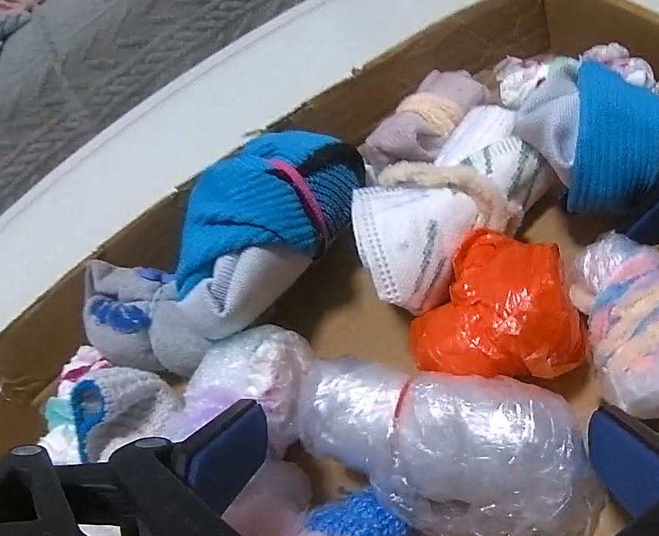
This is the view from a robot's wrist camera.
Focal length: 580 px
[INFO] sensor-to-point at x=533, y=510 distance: 122 mm
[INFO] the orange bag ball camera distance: 152 mm
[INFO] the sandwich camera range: Not visible
